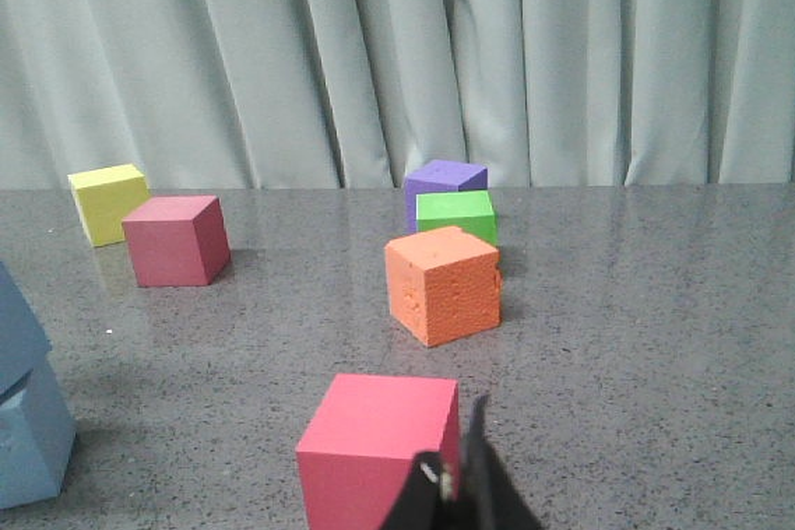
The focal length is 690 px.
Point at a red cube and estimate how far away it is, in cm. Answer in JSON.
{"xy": [175, 234], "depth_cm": 56.6}
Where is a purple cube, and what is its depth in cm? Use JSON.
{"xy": [439, 175], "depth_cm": 63.7}
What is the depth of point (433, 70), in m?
0.735
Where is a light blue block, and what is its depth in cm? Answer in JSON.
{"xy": [35, 418], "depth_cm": 35.5}
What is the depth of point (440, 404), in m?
0.318
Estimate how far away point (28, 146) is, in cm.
85.1
